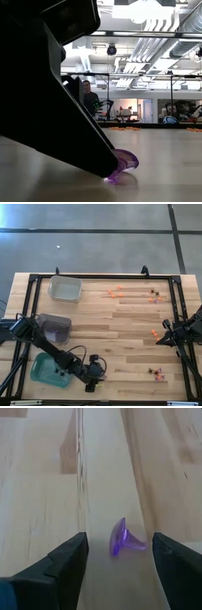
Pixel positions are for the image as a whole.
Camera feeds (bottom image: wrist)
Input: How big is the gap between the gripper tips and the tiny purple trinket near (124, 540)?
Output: about 0.3 centimetres
